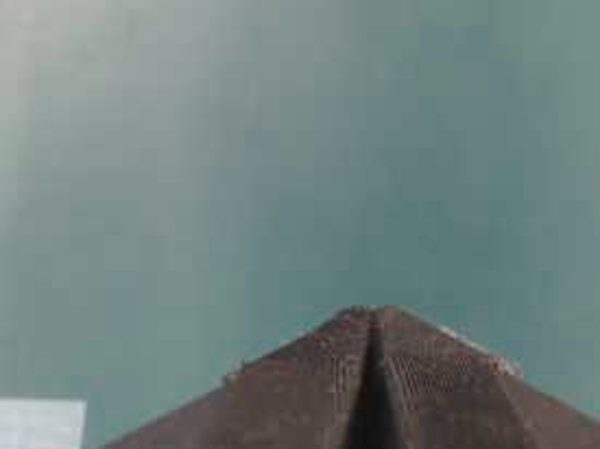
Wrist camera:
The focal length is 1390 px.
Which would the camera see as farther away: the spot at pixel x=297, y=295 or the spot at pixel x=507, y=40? the spot at pixel x=507, y=40
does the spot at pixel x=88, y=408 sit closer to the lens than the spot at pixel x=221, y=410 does no
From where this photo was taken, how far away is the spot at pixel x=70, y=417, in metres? ~0.325 m
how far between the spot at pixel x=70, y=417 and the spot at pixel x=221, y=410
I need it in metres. ~0.221 m
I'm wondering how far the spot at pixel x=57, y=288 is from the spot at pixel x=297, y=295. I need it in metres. ~0.061 m
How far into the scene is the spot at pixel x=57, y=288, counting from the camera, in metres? ~0.354 m
